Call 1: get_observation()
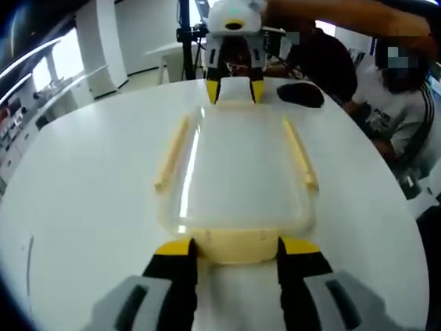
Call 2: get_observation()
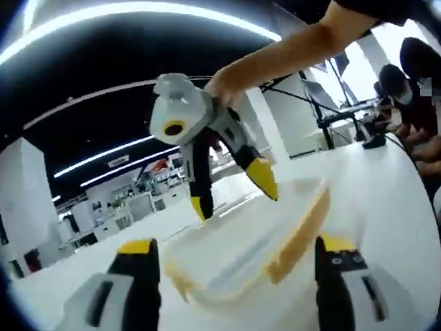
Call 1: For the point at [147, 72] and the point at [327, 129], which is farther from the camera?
The more distant is the point at [147, 72].
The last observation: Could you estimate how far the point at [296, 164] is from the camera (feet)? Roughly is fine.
It's roughly 2ft from the lens.
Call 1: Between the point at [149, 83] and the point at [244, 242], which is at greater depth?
The more distant is the point at [149, 83].
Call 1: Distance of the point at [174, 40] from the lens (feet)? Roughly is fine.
Roughly 10ft.
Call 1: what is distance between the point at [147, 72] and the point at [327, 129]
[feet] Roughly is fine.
Straight line: 16ft.
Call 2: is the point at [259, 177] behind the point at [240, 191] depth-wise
No.
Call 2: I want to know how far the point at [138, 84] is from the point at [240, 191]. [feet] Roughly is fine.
~9ft
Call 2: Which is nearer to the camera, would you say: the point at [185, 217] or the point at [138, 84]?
That's the point at [185, 217].
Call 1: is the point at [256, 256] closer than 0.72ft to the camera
Yes.
